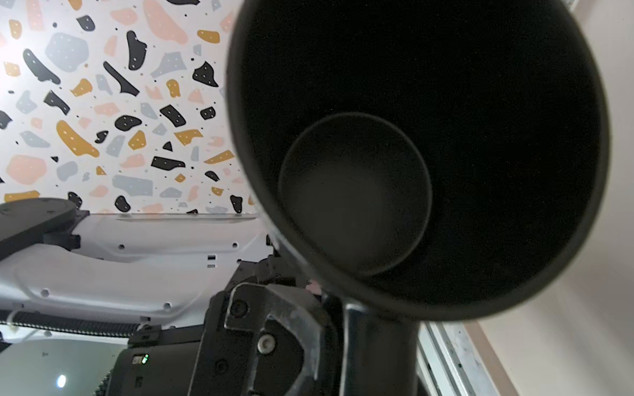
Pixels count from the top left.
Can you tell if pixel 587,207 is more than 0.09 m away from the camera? no
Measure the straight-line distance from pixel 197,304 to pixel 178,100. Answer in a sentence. In the real scene, pixel 197,304 and pixel 178,100 are separated by 0.478 m, point to point.
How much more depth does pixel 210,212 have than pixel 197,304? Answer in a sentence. How much farther pixel 210,212 is than pixel 197,304 from the camera: 0.540 m.
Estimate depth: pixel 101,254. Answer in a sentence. The camera sees pixel 101,254 at a depth of 0.381 m.
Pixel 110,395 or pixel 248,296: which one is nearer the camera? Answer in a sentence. Between pixel 110,395 and pixel 248,296, the one more in the foreground is pixel 248,296.
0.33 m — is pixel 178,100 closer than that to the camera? no
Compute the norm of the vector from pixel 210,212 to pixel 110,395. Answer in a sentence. The distance separating pixel 210,212 and pixel 110,395 is roughly 0.641 m.
